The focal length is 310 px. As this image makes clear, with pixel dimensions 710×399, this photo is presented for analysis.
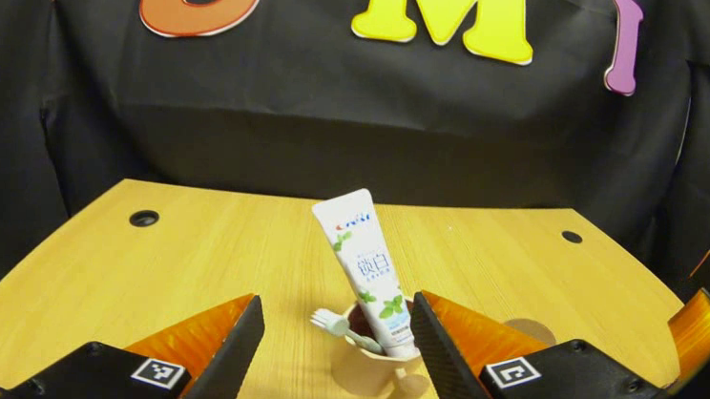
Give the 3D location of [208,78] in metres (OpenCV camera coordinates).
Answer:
(-0.254, -0.233, 0.445)

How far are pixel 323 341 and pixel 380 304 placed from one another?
13.9cm

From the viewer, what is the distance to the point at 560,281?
1.261ft

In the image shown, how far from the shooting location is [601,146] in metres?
0.544

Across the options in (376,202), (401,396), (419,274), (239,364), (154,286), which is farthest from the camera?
(376,202)

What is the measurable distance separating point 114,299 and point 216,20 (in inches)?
20.35

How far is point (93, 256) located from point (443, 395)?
44.2 centimetres

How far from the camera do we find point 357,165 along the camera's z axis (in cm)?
53.7

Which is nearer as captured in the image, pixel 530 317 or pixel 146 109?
pixel 530 317

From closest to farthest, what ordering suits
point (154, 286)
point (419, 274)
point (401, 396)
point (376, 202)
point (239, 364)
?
point (239, 364)
point (401, 396)
point (154, 286)
point (419, 274)
point (376, 202)

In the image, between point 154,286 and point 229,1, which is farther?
point 229,1

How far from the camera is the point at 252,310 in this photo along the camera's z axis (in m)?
0.127

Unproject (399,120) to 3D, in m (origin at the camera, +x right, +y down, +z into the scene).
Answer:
(0.077, -0.152, 0.502)

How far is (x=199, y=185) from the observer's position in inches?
21.17

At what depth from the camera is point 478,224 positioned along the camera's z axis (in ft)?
1.743

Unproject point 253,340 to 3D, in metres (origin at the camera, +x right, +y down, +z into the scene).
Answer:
(-0.045, 0.074, 0.121)

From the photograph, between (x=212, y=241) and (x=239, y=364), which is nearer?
(x=239, y=364)

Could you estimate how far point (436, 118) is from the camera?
0.505 meters

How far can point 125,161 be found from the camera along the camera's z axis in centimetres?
50.6

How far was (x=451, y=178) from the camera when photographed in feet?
1.853

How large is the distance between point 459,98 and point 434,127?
0.247 ft

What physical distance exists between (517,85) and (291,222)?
0.501 meters

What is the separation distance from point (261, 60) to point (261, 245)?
1.118ft
